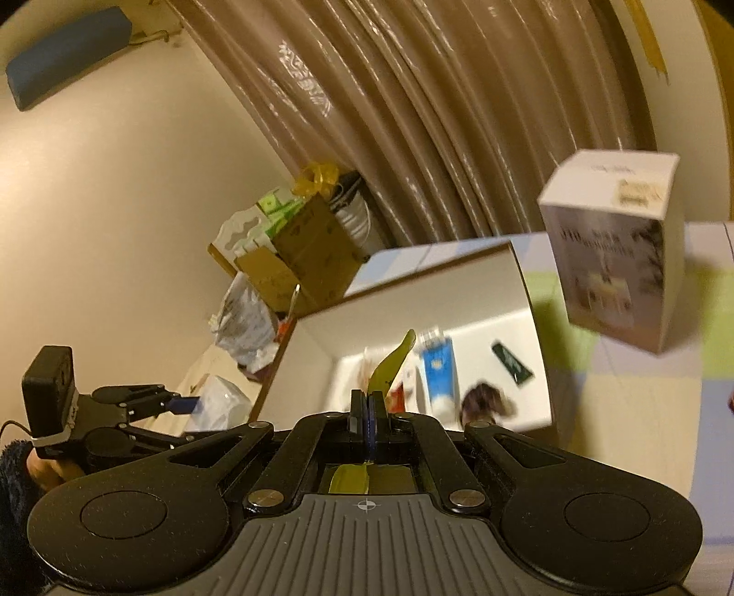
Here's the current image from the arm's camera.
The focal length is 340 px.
The range from the camera to the surface at (369, 196) is 1.67 meters.
Going straight from the surface at (130, 258) to the surface at (108, 214) covers 0.26 meters.
The estimated depth of the surface at (130, 258) from the camera is 1.38 meters.
Measured from the camera, the closer of the surface at (630, 457) and the surface at (141, 261) is the surface at (630, 457).
The segment joining the surface at (369, 196) and the surface at (308, 82) has a length of 0.67 meters.
